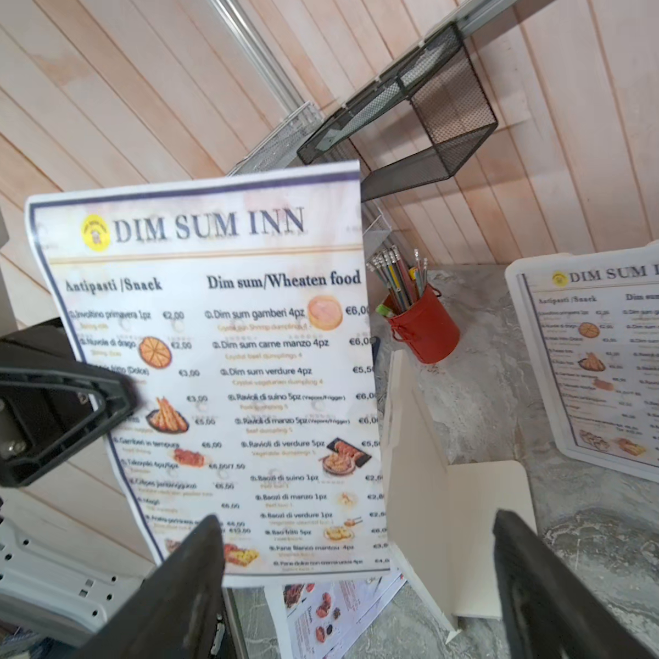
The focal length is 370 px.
Query: How do I get my jaws over to the Dim Sum Inn menu located at x=205, y=280? Need all three directions. Answer in centimeters. Round it. Reply in plain English.
Result: In gripper coordinates, the offset from the fingertips to the Dim Sum Inn menu located at x=205, y=280 is 6 cm left, 4 cm up and 7 cm forward.
